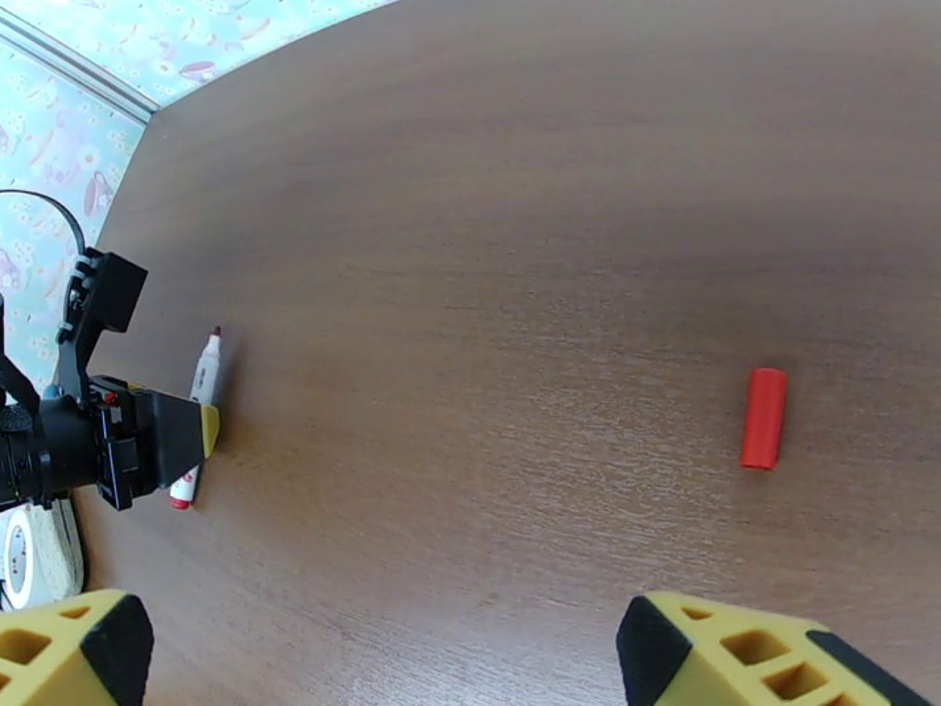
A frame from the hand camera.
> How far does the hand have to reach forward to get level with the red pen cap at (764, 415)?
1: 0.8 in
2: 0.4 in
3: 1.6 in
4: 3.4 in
4
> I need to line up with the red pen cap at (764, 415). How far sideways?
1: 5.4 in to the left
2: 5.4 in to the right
2
